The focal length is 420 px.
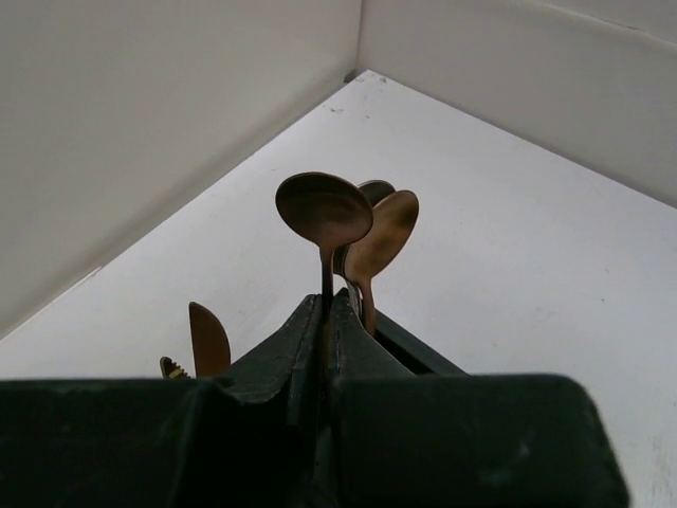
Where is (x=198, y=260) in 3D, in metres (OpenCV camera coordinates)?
(-0.134, 0.001, 0.387)

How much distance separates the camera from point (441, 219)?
43.4 cm

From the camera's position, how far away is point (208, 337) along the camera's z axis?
1.102ft

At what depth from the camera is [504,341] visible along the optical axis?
357 millimetres

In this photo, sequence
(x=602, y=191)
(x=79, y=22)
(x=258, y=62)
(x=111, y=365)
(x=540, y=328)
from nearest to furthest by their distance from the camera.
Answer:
(x=79, y=22) < (x=111, y=365) < (x=540, y=328) < (x=258, y=62) < (x=602, y=191)

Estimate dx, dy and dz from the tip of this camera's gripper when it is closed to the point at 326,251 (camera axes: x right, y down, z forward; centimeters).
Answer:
(0.1, -1.9, -1.2)

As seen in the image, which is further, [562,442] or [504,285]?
[504,285]

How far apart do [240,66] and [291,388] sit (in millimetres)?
412

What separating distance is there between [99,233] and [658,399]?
19.69 inches

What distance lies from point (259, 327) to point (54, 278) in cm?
18.5

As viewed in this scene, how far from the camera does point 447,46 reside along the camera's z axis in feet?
1.67

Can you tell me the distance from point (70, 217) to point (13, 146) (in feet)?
0.25

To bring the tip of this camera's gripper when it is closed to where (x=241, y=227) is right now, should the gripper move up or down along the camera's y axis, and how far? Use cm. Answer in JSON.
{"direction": "up", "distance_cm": 4.9}

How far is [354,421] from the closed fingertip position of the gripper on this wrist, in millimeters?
116

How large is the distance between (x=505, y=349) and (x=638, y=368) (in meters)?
0.12

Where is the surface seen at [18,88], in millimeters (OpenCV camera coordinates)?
(-205, -109, 260)

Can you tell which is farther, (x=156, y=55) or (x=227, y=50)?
(x=227, y=50)

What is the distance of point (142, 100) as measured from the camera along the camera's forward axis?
1.111 ft

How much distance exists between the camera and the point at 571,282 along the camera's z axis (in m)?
0.40

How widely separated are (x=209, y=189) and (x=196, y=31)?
0.498 ft

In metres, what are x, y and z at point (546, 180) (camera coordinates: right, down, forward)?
(0.238, -0.092, 0.477)

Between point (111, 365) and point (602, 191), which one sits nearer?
point (111, 365)

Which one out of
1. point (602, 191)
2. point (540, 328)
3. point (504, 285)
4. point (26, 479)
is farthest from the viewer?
point (602, 191)

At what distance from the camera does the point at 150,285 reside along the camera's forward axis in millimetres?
369

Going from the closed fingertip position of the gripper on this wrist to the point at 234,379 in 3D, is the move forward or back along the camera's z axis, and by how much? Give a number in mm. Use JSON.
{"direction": "back", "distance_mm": 75}

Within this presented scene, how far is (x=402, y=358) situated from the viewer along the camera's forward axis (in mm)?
210

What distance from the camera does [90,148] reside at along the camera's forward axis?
32.2 centimetres
